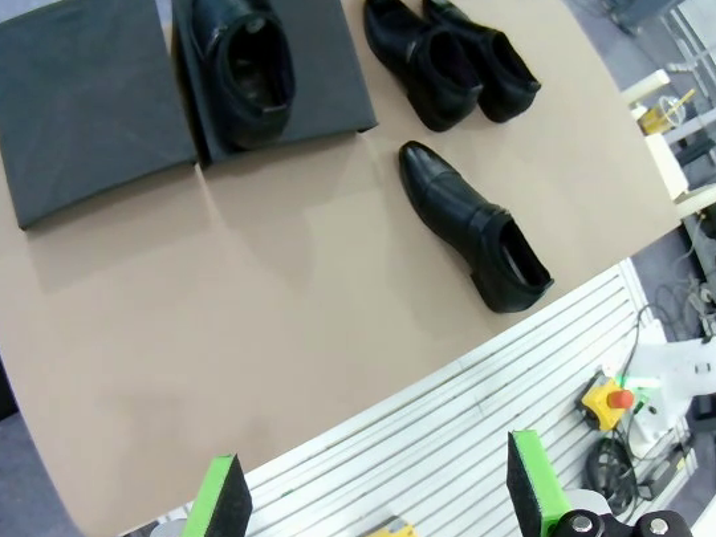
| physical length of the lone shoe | 27.0 cm |
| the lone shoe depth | 58.0 cm |
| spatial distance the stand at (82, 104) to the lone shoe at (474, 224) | 48.1 cm |
